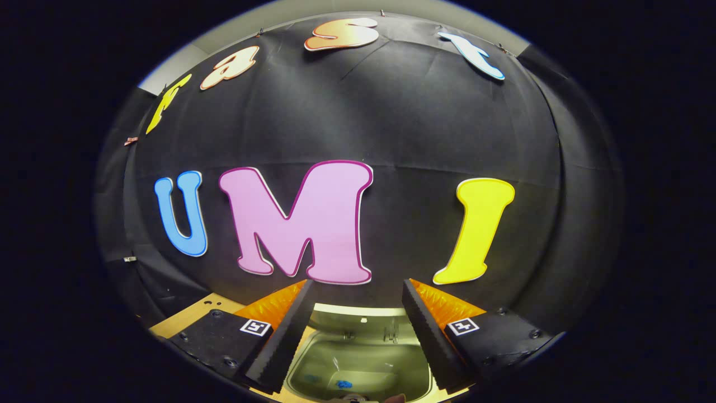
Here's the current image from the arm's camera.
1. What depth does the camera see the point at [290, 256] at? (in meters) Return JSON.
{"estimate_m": 0.355}
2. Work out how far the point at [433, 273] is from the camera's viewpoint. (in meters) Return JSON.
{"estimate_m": 0.361}
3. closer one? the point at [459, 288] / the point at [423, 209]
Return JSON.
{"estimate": "point at [423, 209]"}
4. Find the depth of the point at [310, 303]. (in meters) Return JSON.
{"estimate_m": 0.117}
